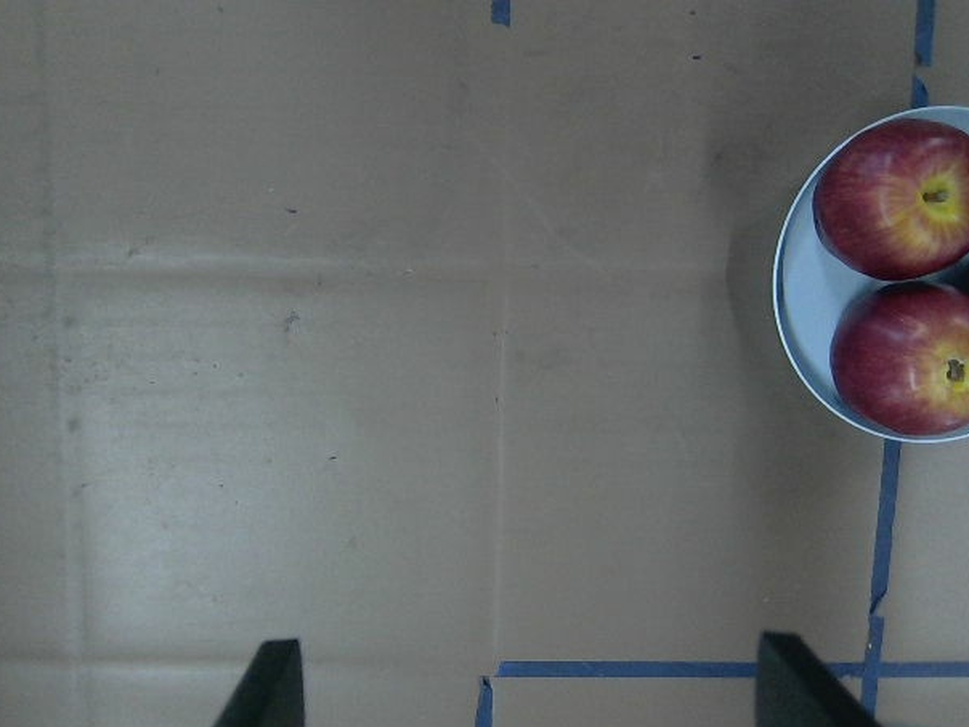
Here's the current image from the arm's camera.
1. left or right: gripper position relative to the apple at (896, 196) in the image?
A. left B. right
A.
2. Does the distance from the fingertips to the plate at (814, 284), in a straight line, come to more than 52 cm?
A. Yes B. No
B.
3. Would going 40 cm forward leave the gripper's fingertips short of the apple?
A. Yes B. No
B.
